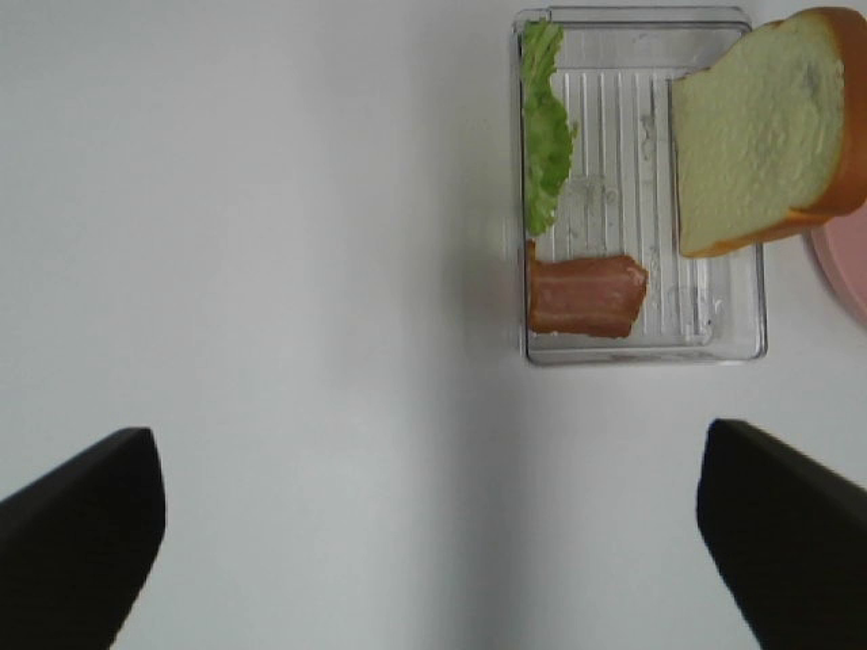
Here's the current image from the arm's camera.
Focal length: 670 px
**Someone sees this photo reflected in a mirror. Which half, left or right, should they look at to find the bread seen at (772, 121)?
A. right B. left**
B

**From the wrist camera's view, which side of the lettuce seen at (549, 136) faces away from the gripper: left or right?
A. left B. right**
B

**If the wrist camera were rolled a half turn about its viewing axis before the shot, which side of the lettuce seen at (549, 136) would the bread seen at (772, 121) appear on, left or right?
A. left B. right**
A

